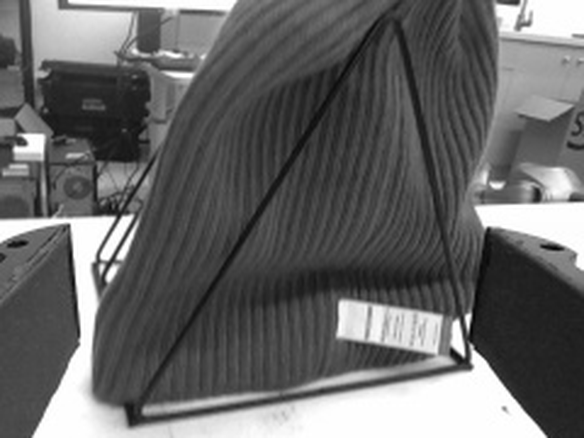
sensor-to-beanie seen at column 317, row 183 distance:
234mm
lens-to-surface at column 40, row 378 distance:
79mm
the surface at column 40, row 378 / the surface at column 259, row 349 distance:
182mm
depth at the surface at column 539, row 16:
3477mm
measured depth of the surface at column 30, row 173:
1383mm
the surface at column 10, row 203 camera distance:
1363mm
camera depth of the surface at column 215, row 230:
214mm
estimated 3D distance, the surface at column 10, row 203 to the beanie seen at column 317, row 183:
1372mm
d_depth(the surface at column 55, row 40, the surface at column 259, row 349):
2554mm
